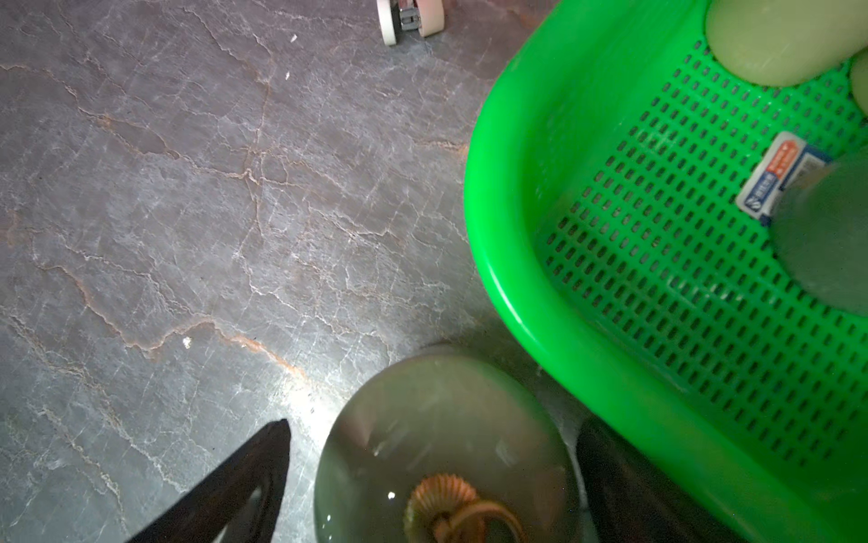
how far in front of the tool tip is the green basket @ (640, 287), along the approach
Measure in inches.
Roughly 3.7 inches.
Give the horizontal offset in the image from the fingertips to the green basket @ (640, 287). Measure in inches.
Just about 4.9 inches right.
